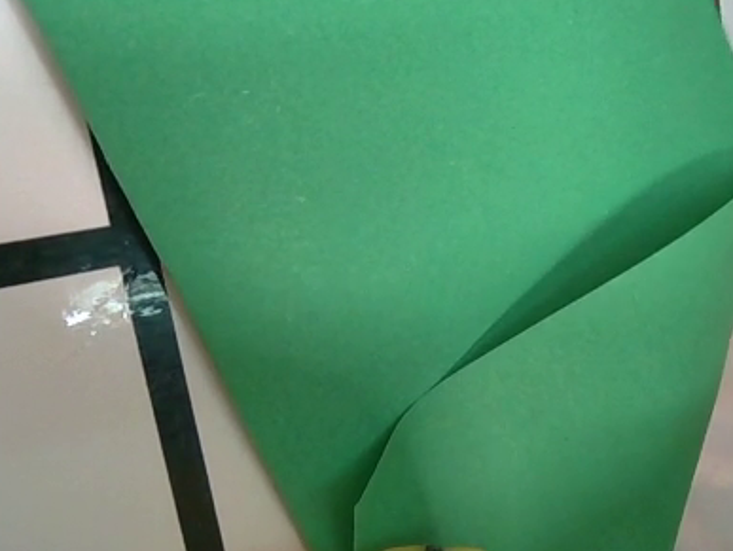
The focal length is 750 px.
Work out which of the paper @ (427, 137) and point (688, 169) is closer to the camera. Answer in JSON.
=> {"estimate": "paper @ (427, 137)"}
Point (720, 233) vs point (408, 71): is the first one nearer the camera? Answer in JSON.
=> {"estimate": false}
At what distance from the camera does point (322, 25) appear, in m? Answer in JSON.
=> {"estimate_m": 0.087}
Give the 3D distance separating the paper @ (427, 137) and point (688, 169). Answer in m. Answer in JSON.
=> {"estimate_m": 0.051}
